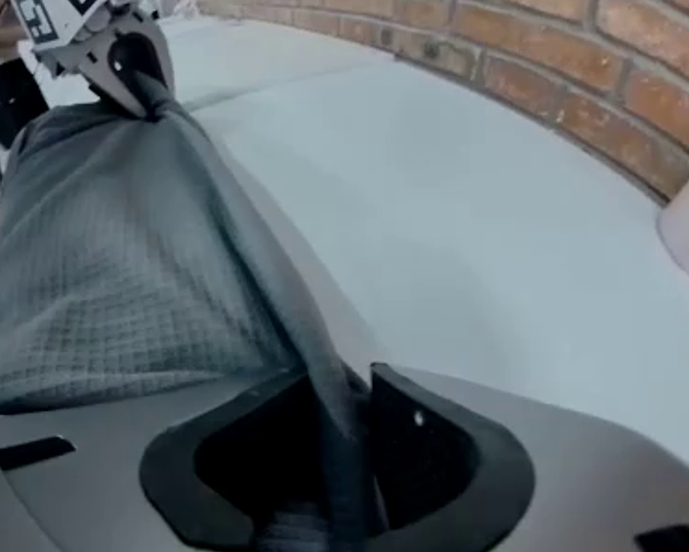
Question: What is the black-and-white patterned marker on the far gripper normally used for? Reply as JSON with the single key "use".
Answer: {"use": "letting a camera track position and orientation"}

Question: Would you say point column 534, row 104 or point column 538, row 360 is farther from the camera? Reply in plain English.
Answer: Between point column 534, row 104 and point column 538, row 360, the greater distance from the camera belongs to point column 534, row 104.

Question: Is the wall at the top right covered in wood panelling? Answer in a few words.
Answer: No, it's brick.

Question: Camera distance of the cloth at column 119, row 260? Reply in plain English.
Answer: Relative to the camera, the cloth at column 119, row 260 sits at a depth of 143 mm.

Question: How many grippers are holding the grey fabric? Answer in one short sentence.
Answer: Two grippers are holding the fabric.

